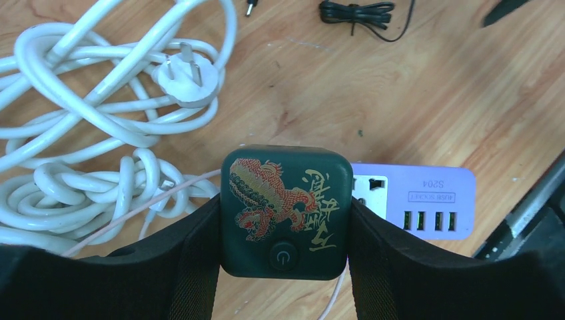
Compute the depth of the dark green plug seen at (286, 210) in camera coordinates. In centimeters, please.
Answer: 11.9 cm
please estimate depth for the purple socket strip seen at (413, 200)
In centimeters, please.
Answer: 18.8 cm
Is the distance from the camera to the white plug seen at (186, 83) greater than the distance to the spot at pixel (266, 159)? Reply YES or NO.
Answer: YES
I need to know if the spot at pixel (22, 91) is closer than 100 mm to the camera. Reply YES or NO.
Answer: NO
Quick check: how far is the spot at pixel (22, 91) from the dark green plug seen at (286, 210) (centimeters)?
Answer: 18.6 cm
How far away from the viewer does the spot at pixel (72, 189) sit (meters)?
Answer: 0.168 m
